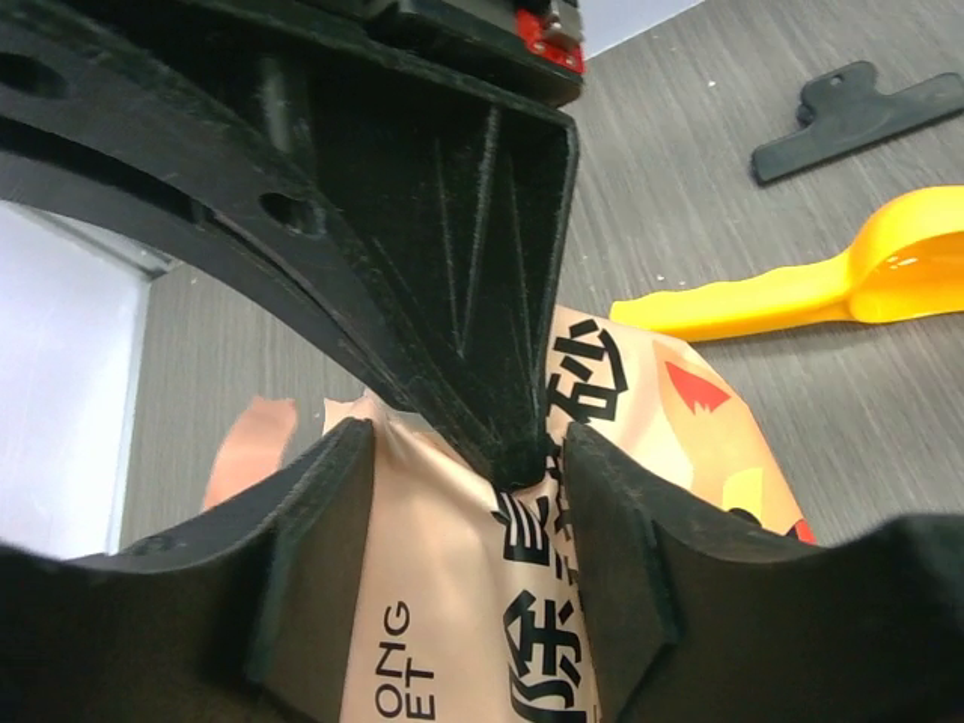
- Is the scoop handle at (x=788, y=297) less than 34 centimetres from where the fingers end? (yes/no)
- yes
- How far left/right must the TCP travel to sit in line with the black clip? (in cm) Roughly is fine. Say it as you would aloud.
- right by twenty centimetres
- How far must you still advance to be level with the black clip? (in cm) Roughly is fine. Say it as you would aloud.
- twenty-two centimetres
